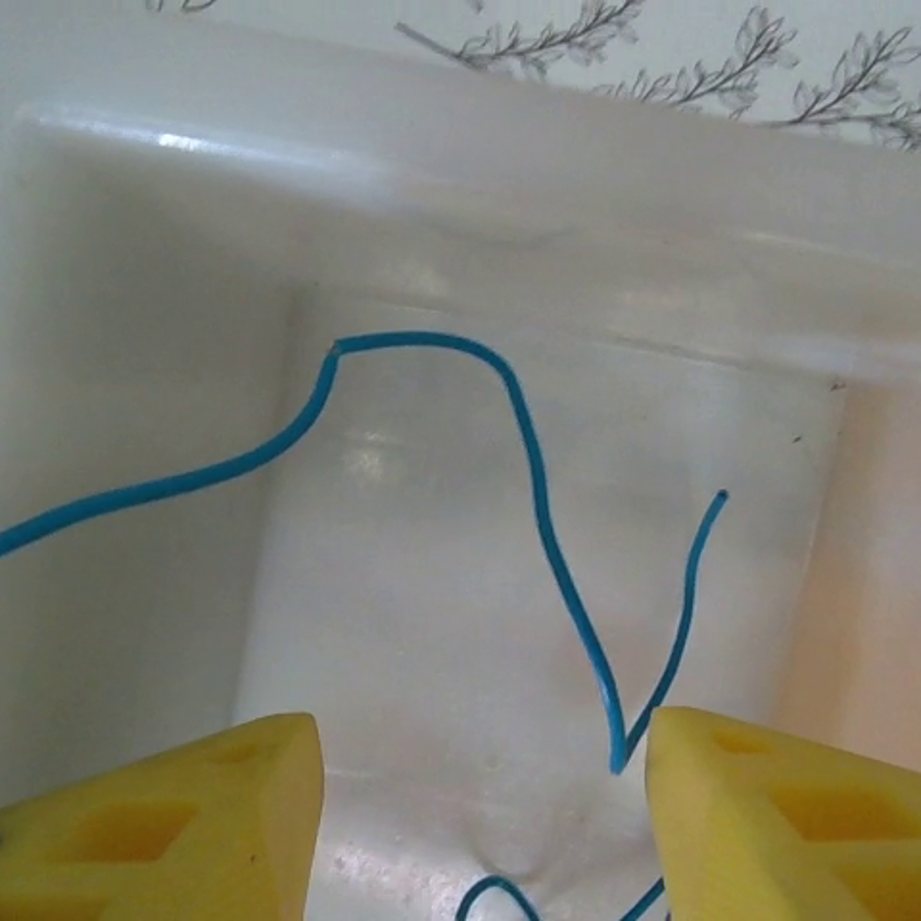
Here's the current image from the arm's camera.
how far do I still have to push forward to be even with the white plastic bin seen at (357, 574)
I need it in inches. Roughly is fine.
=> 2in
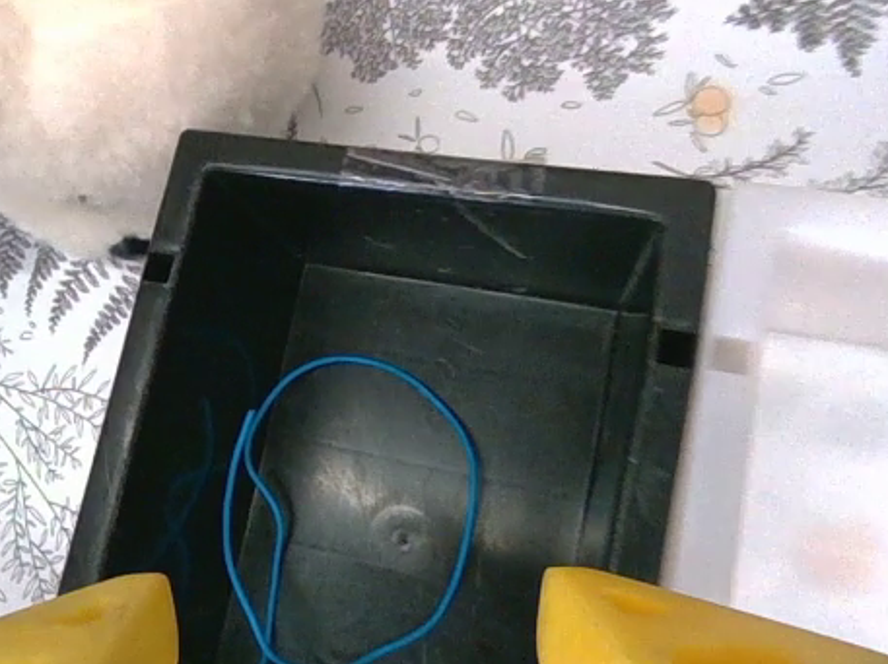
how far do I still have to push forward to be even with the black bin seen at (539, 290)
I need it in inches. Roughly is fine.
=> 5in
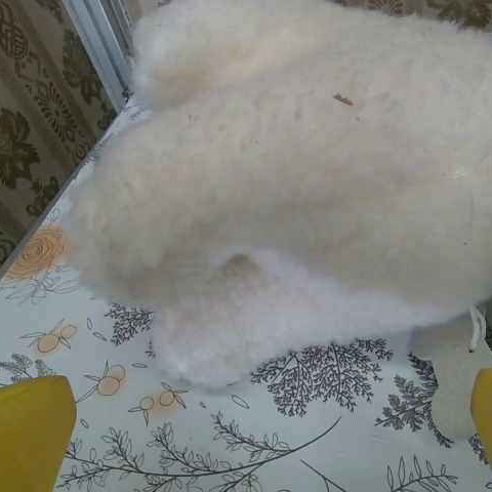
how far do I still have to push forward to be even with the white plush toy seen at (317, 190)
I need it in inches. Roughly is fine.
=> 1in
